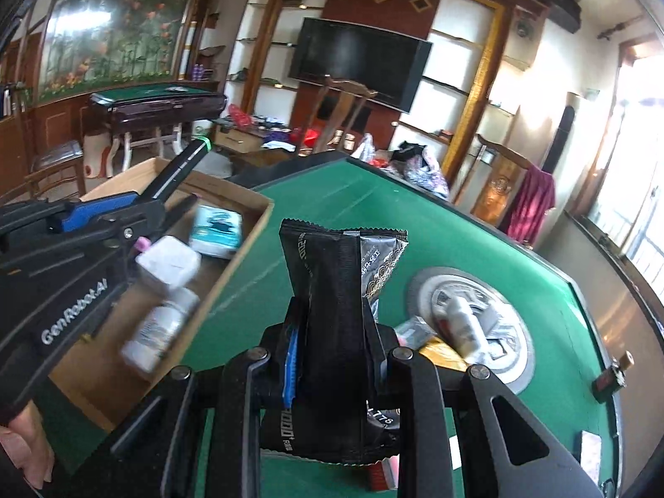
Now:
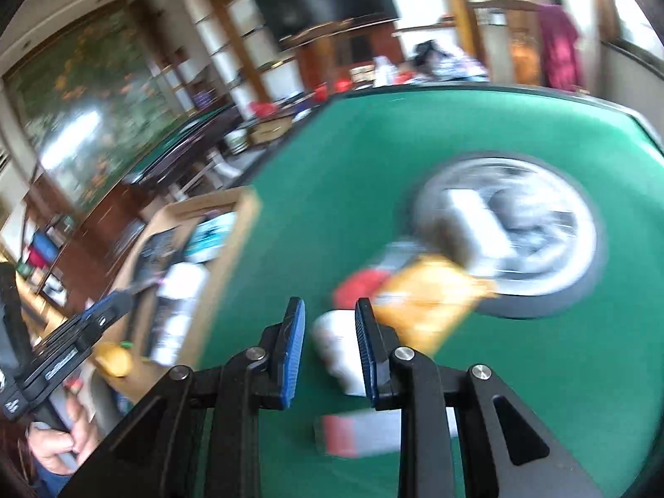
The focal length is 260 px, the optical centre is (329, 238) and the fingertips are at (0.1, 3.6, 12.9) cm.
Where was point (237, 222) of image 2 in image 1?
[251, 232]
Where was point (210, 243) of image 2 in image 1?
[218, 239]
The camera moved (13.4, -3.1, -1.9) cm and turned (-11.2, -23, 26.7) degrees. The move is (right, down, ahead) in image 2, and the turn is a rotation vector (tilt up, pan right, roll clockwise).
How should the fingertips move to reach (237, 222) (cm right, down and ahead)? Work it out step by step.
Match in image 1: (251, 232)
Lens distortion: small
Corrected for the turn = (251, 232) rotated by (11.2, 23, -26.7) degrees = (348, 194)
Disparity in x = 348 − 237 = 111 px
Pixels from centre = 348 − 329 = 19 px
Depth = (focal length × move right − pixels from centre × move ahead) ÷ disparity = (260 × 13.4 − 19 × (-1.9)) ÷ 111 = (3484 − (-36.1)) ÷ 111 = 3520.1 ÷ 111 = 31.7 cm
Right of the camera ≈ -11.7 cm
Down from the camera ≈ -2.0 cm
From the fingertips = (right, down, depth) − fingertips = (-11.7, -2.0, 31.7) − (0.1, 3.6, 12.9) = (-11.8, -5.6, 18.8) cm
Between the fingers? no
